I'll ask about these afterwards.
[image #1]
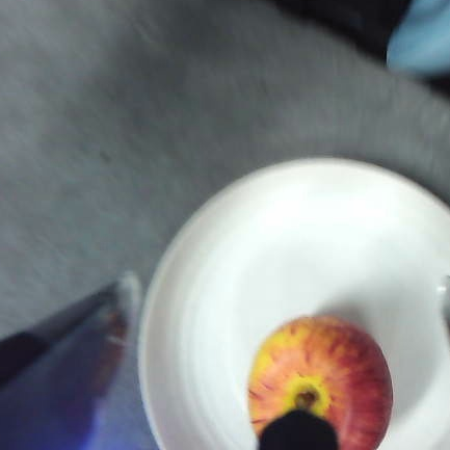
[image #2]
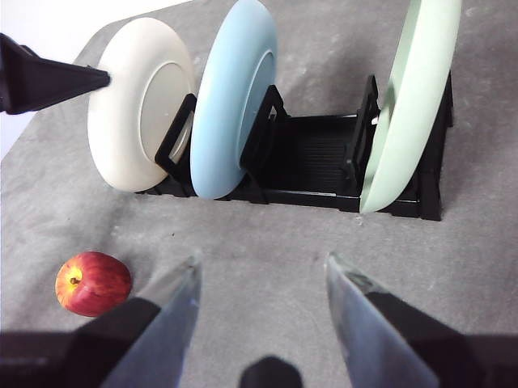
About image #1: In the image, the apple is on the right.
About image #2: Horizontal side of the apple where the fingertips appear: right
